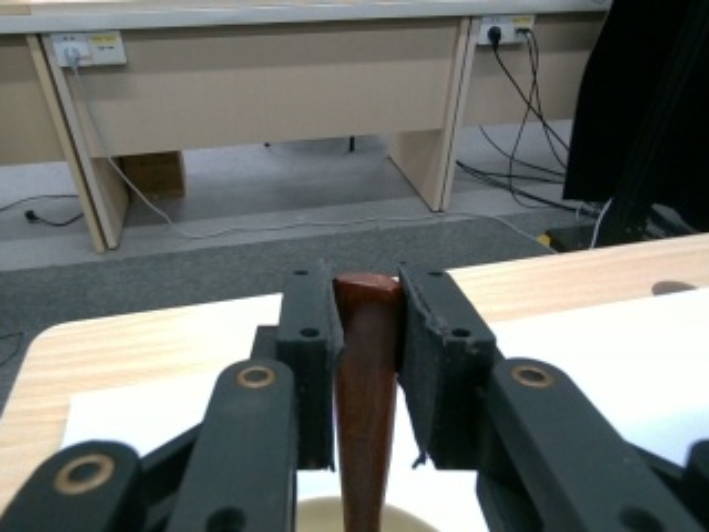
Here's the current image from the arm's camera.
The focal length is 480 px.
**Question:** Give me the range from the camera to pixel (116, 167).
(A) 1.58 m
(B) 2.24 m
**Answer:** A

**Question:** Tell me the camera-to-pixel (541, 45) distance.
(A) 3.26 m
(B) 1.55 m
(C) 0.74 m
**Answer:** B

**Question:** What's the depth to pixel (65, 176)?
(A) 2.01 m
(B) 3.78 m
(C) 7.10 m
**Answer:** A

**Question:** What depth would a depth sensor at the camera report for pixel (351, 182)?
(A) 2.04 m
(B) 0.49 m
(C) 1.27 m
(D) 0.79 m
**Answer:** A

